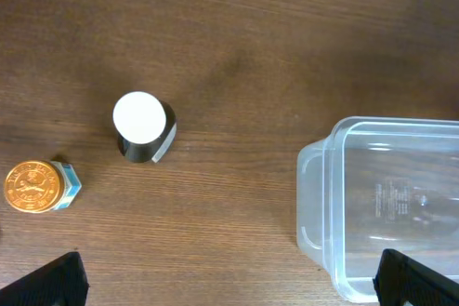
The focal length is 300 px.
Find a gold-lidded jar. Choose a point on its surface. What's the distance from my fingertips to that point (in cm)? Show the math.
Where the fingertips would meet: at (230, 267), depth: about 9.5 cm
Gold-lidded jar: at (33, 183), depth: about 22.0 cm
Forward = object depth - fingertip depth = 22.0 - 9.5 = 12.5 cm
Right of the fingertips: about -14.6 cm
Down from the fingertips: about -1.7 cm
Straight-line distance = sqrt(forward^2 + right^2 + down^2) = sqrt(12.5^2 + (-14.6)^2 + (-1.7)^2) = 19.3 cm
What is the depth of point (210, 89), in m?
0.30
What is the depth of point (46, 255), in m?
0.26
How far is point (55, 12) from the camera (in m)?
0.28
